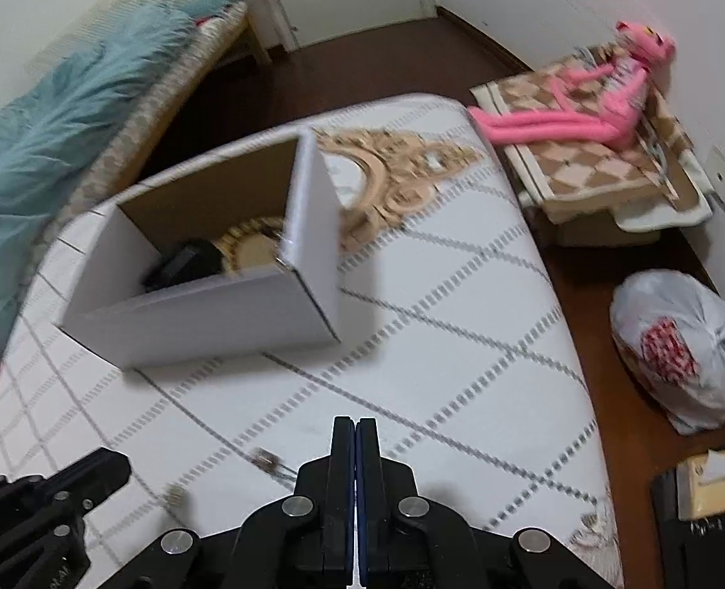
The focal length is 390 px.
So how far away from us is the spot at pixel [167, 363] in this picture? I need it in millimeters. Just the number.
242
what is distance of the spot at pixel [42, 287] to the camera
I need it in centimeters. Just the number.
37.3
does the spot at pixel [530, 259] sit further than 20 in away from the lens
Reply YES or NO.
NO
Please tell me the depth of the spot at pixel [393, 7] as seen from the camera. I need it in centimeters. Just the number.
183.2
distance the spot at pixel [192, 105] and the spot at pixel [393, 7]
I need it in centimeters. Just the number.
129.6
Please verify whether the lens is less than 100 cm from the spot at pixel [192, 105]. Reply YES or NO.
NO
